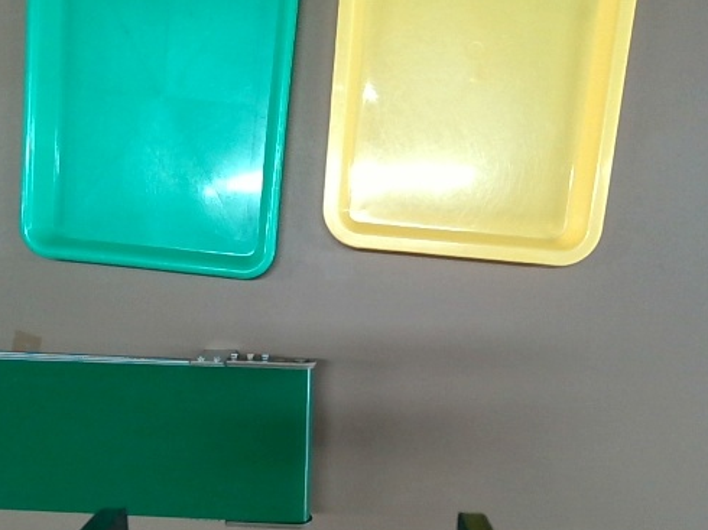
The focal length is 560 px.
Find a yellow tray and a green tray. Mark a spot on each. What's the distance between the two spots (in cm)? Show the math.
Yellow tray: pixel (480, 83), depth: about 53.6 cm
Green tray: pixel (159, 74), depth: about 54.5 cm
Difference in the image plane: about 31.2 cm
Depth difference = 54.5 - 53.6 = 0.9 cm
Total distance = sqrt(difference in the image plane^2 + depth difference^2) = sqrt(31.2^2 + 0.9^2) = 31.2 cm
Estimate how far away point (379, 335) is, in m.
0.572
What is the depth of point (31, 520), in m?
0.612
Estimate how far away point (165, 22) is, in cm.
53.9
